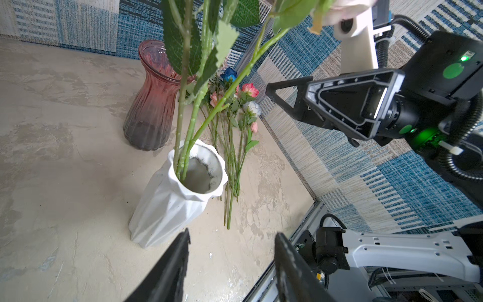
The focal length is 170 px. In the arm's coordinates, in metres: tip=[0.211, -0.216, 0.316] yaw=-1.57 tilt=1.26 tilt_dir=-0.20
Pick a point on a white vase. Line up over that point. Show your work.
White vase: at (170, 205)
Spot straight below the gripper: (135, 290)
Error right in the image ≈ -0.017 m, after correcting for the viewing angle (in raw pixels, the point is right of the landing spot)
Error up in the image ≈ 0.055 m
Image right, in the arm's axes = (cos(yaw), sin(yaw)) = (cos(-1.57), sin(-1.57)) = (0.001, -1.000)
Image up, in the arm's axes = (-sin(yaw), cos(yaw)) = (1.000, 0.001)
Move = error right * image right + error up * image up = -0.017 * (0.001, -1.000) + 0.055 * (1.000, 0.001) = (0.055, 0.017) m
New position = tip + move = (0.211, -0.216) + (0.055, 0.017) = (0.266, -0.199) m
Length of the move = sqrt(0.055^2 + 0.017^2) = 0.058 m
Already lined up (within 0.02 m)? 0.058 >= 0.02, so no
